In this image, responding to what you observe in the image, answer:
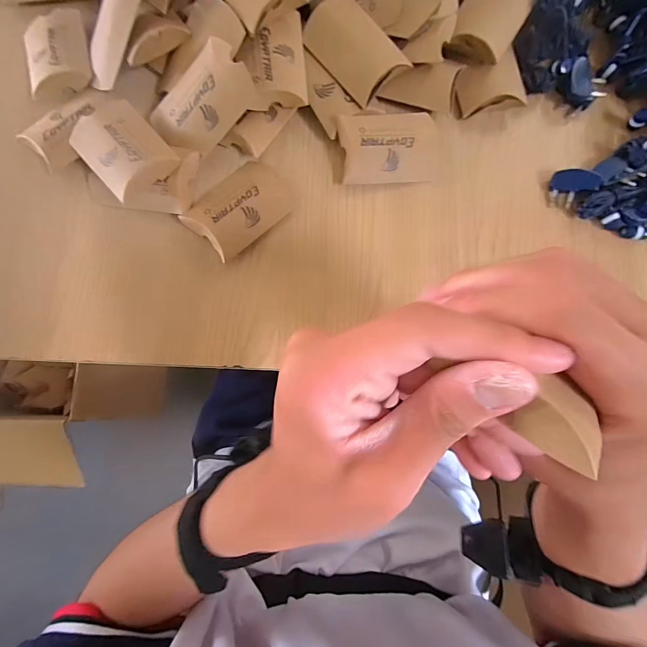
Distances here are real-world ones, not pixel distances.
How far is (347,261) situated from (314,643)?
27.2cm

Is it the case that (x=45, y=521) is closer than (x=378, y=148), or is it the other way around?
(x=378, y=148)

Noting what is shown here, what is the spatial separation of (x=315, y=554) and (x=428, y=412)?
0.294 meters

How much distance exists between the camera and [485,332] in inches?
3.91

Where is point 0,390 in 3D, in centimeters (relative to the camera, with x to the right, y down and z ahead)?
(-73.3, 15.3, 73.1)

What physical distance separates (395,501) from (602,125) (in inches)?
15.10

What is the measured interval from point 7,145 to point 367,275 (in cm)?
32.5

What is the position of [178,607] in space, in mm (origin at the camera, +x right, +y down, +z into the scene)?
(-111, 219, 248)

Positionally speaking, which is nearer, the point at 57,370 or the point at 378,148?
the point at 378,148

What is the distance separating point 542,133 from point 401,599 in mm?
439

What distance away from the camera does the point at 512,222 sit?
0.923ft

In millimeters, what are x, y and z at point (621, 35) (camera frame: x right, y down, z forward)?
(272, -262, 293)

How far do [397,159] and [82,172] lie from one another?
270 millimetres

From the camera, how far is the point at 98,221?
0.272 m

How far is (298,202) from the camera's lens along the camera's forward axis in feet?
0.908

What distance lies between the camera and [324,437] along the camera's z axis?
0.111 meters

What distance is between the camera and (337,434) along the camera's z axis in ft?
0.364

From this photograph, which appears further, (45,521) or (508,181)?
(45,521)

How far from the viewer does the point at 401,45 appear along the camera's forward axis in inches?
10.82

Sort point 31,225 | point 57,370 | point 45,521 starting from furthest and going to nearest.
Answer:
point 45,521
point 57,370
point 31,225

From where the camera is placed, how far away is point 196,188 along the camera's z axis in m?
0.277

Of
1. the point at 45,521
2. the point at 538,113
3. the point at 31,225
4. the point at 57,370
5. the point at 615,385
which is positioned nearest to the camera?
the point at 615,385

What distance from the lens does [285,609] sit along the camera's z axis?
25.9cm
